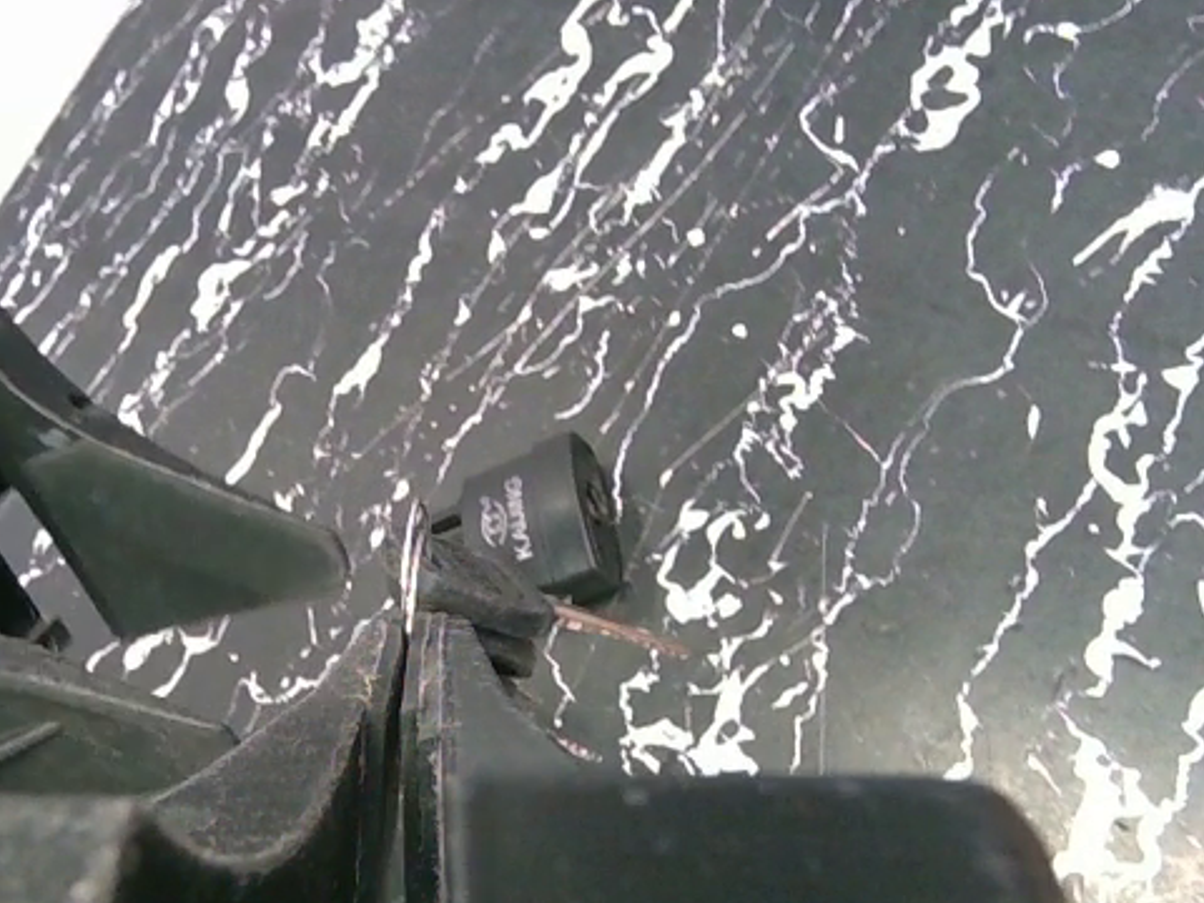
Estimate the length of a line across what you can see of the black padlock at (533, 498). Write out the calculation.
Actual size ~ 5.5 cm
Edges: (486, 472), (620, 547)
Size in pixels = sqrt((620 - 486)**2 + (547 - 472)**2) = 154 px
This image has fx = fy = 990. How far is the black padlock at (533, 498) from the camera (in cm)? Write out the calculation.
Depth = focal length * actual size / size in pixels = 990 * 5.5 / 154 = 35.4 cm
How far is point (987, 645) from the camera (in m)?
0.28
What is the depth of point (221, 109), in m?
0.58
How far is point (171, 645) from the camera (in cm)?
43.9
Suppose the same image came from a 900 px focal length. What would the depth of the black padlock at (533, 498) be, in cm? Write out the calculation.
Depth = focal length * actual size / size in pixels = 900 * 5.5 / 154 = 32.1 cm
